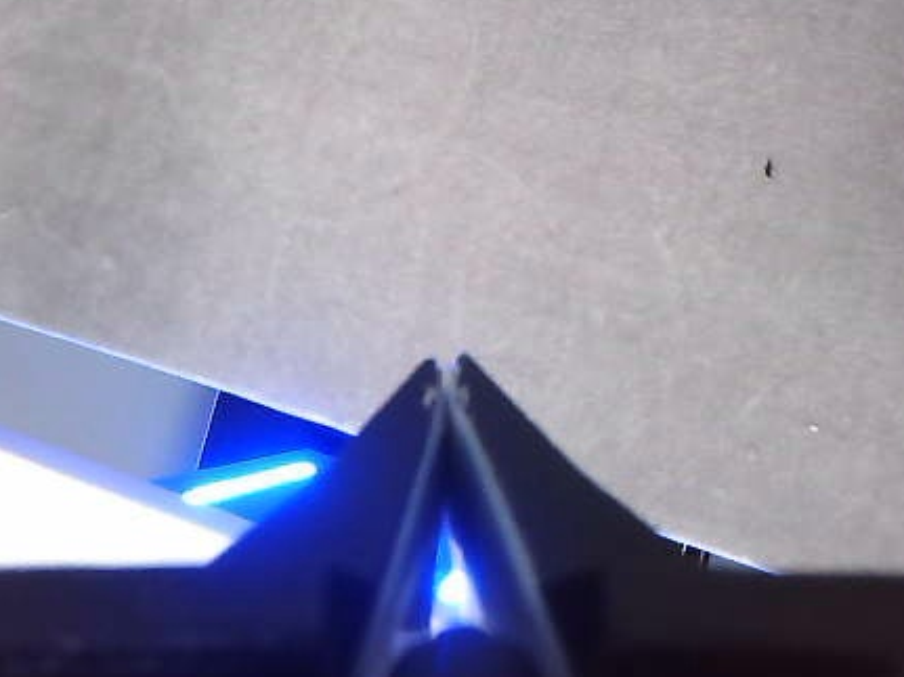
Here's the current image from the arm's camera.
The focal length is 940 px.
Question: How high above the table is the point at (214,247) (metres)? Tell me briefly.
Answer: Measured up from the table, the point at (214,247) is at 0.000 m.

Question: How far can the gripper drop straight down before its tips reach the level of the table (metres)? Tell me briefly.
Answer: The fingertips are 0.205 m off the table.

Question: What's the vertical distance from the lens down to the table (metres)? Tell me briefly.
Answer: The camera is 0.335 m above the table.

